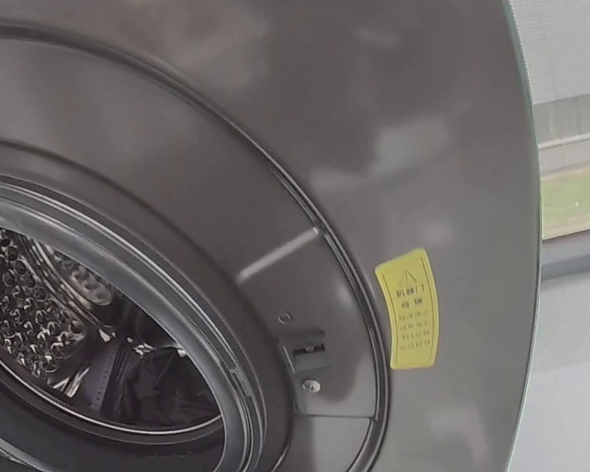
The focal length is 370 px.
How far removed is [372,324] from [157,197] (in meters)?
0.098

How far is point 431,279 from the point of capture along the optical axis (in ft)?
0.443

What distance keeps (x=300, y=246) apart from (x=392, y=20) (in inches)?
3.11

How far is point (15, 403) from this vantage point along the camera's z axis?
0.288 m

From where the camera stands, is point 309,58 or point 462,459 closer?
point 309,58

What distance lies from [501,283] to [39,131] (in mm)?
182

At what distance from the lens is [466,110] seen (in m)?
0.108

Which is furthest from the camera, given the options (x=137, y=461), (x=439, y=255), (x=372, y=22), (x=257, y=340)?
(x=137, y=461)

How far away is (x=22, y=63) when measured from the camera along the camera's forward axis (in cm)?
10.6

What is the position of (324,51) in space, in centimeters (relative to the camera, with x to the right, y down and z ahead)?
(1.0, -5.1, 10.3)

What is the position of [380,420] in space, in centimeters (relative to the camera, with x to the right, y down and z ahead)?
(4.8, 9.1, 17.7)

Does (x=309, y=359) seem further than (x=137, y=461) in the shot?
No

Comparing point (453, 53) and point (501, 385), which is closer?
point (453, 53)

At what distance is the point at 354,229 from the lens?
129mm

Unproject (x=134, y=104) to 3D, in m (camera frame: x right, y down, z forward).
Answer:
(-0.051, -0.047, 0.116)

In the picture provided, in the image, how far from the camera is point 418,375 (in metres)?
0.159

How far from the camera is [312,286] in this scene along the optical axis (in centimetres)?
14.7

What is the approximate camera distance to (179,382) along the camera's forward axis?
0.403m

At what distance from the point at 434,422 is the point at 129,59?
0.204 metres

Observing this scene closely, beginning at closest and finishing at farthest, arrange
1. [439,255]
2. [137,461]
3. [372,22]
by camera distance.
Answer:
[372,22]
[439,255]
[137,461]

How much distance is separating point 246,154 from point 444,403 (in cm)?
14.4

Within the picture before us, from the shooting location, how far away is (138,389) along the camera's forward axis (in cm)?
45.5

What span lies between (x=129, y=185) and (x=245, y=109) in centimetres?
5.5
